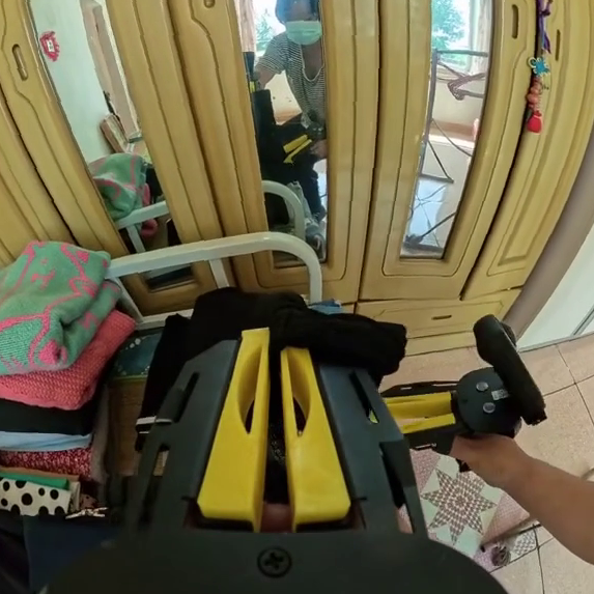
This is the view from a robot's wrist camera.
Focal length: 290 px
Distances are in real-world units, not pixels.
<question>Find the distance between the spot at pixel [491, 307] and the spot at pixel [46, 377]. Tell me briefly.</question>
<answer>Roughly 188.0 cm.</answer>
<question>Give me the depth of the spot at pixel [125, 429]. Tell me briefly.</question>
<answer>The depth is 67.9 cm.</answer>
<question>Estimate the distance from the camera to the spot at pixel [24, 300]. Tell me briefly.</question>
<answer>Around 39.5 cm.</answer>
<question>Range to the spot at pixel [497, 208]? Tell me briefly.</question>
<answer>Roughly 101.9 cm from the viewpoint.</answer>
